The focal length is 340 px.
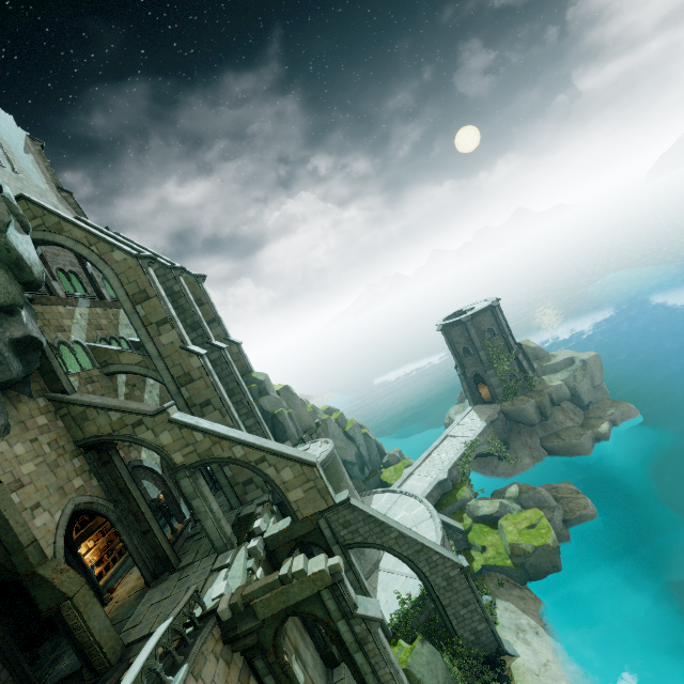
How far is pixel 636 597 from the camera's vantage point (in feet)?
65.4

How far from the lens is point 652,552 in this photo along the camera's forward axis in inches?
934

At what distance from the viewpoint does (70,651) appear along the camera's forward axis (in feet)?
47.8

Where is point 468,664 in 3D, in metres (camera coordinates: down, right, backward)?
(16.55, 6.50, -17.56)

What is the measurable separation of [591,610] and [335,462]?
17058 mm

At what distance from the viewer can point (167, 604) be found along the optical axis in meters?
14.4

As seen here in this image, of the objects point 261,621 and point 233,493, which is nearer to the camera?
point 261,621

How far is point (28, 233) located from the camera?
48.5ft

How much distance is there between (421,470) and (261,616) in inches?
822

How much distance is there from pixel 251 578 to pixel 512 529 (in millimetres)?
17439

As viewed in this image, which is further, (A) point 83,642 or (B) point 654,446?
(B) point 654,446

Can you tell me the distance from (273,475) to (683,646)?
77.9 feet

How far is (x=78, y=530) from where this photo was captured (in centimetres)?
1792

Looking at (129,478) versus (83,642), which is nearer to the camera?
(83,642)

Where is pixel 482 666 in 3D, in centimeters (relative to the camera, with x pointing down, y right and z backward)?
(1639, 710, -1728)

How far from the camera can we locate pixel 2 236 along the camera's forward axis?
519 inches

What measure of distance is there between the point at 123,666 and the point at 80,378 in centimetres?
1278

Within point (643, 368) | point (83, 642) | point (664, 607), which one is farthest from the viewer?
point (643, 368)

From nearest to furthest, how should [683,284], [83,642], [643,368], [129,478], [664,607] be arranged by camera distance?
[83,642], [129,478], [664,607], [643,368], [683,284]

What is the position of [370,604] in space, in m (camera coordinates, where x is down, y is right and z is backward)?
(10.30, 1.11, -13.43)

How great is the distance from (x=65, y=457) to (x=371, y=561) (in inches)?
727

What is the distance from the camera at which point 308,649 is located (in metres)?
16.3

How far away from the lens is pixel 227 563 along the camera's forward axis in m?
15.3
